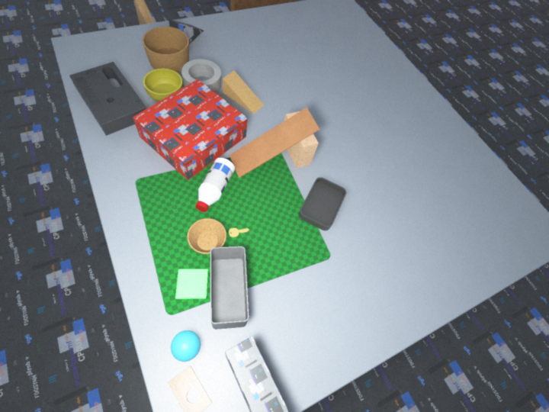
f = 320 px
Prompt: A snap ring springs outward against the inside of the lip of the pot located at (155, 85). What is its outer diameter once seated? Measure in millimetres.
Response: ~100 millimetres.

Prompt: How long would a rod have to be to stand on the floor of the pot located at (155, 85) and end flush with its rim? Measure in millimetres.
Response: ~42 millimetres.

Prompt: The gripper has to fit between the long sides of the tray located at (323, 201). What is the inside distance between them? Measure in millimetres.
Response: ~81 millimetres.

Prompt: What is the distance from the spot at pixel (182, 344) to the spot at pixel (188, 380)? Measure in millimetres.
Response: ~75 millimetres.

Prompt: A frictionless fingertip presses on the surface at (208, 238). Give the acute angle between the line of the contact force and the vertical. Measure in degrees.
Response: ~0°.

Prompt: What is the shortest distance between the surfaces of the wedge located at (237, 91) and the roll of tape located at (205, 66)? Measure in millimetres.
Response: ~12 millimetres.

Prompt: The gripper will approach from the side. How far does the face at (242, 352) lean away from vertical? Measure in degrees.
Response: ~90°.

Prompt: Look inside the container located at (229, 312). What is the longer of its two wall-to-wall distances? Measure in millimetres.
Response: ~150 millimetres.

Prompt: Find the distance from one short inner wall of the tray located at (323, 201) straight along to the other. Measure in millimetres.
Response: ~125 millimetres.

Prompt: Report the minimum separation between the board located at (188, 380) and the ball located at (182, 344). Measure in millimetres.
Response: ~11 millimetres.

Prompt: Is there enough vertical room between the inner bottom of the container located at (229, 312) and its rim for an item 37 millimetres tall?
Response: Yep.

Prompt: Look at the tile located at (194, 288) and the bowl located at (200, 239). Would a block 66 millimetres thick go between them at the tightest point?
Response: Nope.

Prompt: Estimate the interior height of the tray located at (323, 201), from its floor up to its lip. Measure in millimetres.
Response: ~18 millimetres.

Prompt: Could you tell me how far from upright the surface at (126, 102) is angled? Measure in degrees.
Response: ~90°.

